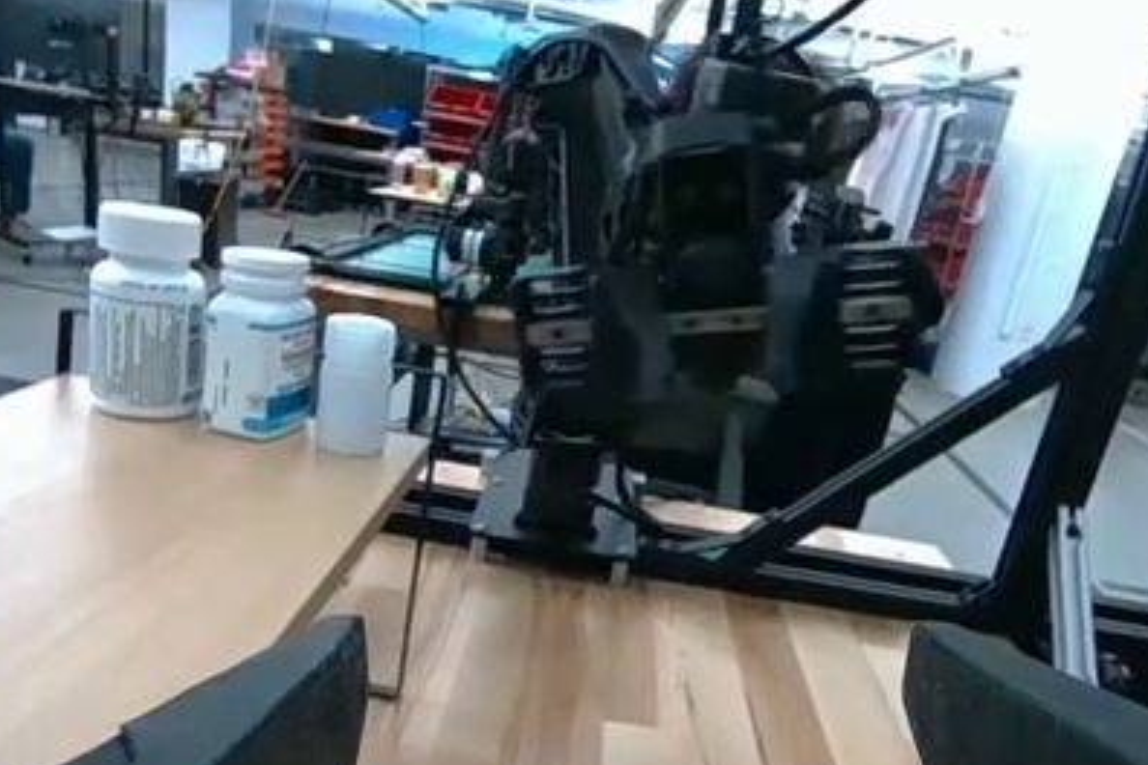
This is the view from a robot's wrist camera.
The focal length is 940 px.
* **max dimension of the bottle at x=259, y=317 (cm):** 8.5
* **breadth of the bottle at x=259, y=317 (cm):** 4.7
* **the bottle at x=259, y=317 distance to camera (cm):** 42.1
